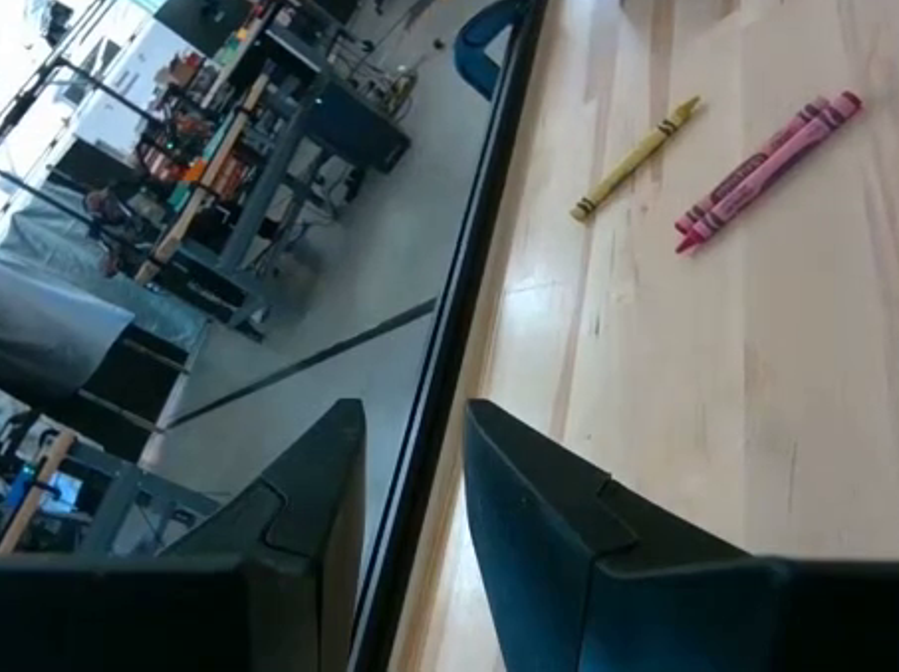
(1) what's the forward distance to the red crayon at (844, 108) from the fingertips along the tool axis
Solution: 0.191 m
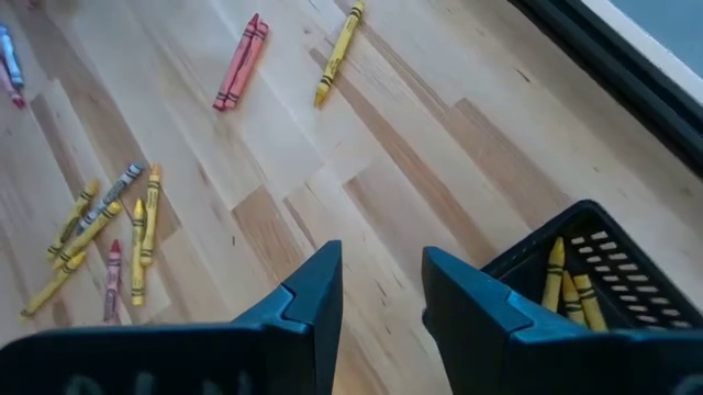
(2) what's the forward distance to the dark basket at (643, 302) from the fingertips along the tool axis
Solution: 0.069 m
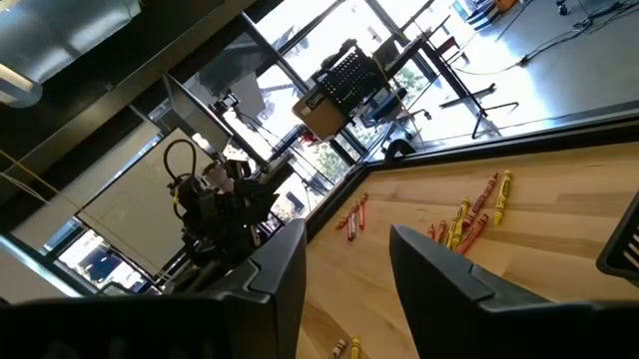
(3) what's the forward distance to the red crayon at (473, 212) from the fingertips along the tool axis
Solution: 0.272 m
